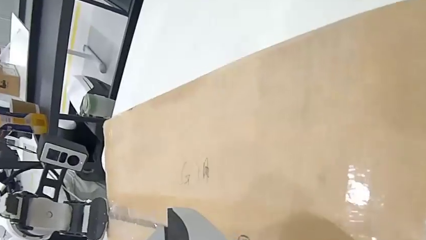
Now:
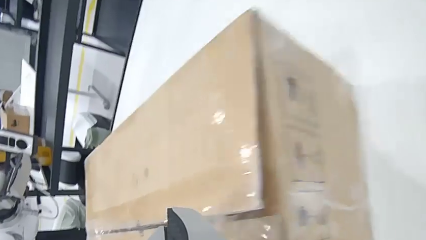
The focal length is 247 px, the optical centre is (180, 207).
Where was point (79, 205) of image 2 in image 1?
[75, 178]
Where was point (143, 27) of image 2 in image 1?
out of view
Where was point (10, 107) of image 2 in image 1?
out of view
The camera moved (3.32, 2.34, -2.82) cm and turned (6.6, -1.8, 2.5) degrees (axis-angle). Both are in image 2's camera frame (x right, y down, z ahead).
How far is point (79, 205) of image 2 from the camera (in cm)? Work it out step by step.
Match in image 1: (75, 178)
Lens distortion: small
Without the rotation = (75, 178) rotated by (-6.6, 1.8, -2.5) degrees = (84, 211)
Disparity in y = 211 - 205 = 6 px, too small to triangulate
Estimated depth ≈ 151.7 cm
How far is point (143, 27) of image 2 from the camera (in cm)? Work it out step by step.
Match in image 1: out of view, so can't triangulate
Estimated depth ≈ 48.6 cm
